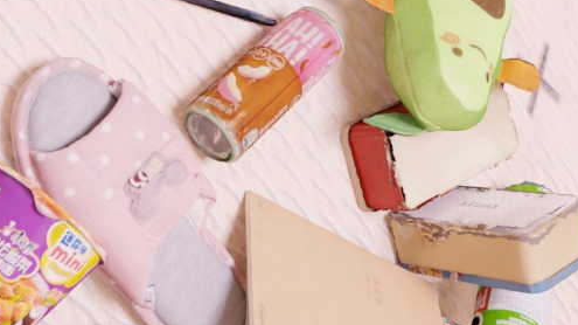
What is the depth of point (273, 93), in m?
0.83
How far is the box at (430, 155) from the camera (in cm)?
97.4
